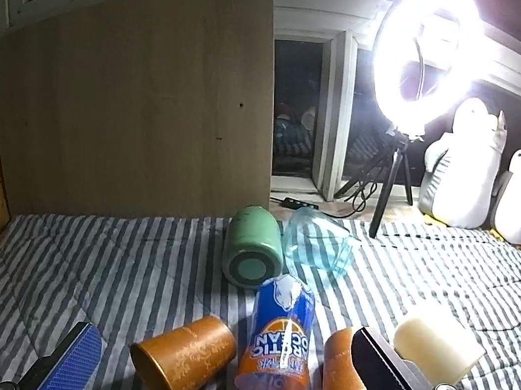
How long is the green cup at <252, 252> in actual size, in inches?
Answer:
4.7 in
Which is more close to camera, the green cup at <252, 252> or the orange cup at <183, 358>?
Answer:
The orange cup
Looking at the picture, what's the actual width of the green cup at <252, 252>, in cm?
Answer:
7.5 cm
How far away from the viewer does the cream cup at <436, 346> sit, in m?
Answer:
0.240 m
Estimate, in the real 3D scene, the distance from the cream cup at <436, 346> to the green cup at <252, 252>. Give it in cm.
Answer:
23.9 cm
